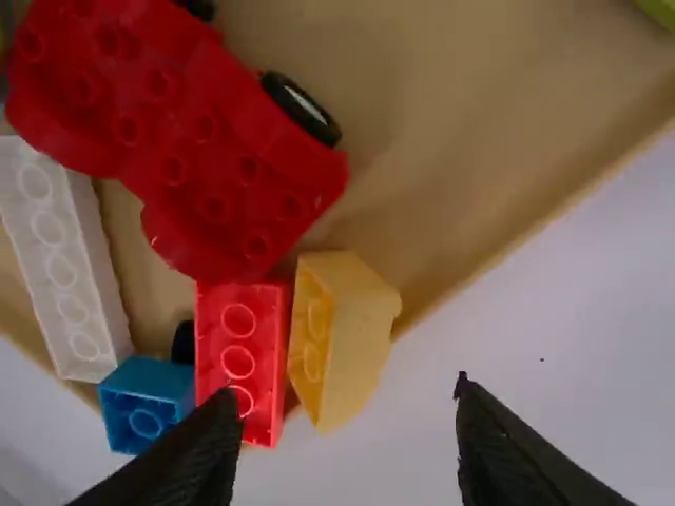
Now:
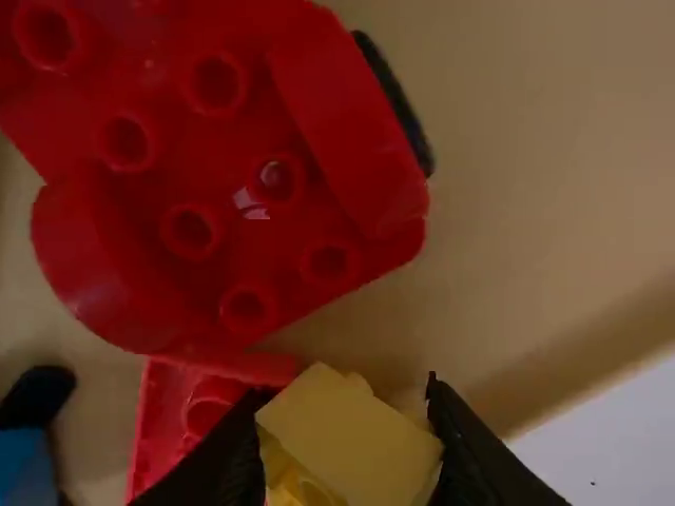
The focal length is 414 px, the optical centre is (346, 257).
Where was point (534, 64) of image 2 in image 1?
[409, 37]
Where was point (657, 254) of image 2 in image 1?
[539, 158]
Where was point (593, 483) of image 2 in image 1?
[542, 357]
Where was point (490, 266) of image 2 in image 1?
[412, 183]
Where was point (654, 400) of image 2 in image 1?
[575, 280]
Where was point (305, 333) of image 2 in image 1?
[295, 246]
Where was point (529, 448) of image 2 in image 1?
[480, 328]
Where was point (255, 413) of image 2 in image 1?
on the gripper
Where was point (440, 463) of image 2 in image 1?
on the gripper
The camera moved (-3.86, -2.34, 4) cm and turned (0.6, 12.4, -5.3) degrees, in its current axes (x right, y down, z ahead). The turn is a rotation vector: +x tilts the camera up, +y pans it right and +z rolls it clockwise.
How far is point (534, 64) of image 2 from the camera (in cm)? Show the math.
In image 1: (409, 37)
Lens distortion: small
With the camera's turn undone = (409, 37) rotated by (-0.6, -12.4, 5.3) degrees = (338, 48)
Disparity in x = 338 - 534 = -196 px
Pixels from centre = 338 - 346 = -8 px
Depth = (focal length · move right - pixels from centre · move ahead) / disparity = (414 · (-3.86) - (-8) · 4) / (-196) = (-1598.04 - (-32)) / (-196) = -1566.04 / (-196) = 8.0 cm
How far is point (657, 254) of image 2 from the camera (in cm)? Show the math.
In image 1: (539, 158)
Lens distortion: small
With the camera's turn undone = (539, 158) rotated by (-0.6, -12.4, 5.3) degrees = (446, 183)
Disparity in x = 446 - 657 = -211 px
Pixels from centre = 446 - 346 = 100 px
Depth = (focal length · move right - pixels from centre · move ahead) / disparity = (414 · (-3.86) - 100 · 4) / (-211) = (-1598.04 - 400) / (-211) = -1998.04 / (-211) = 9.5 cm
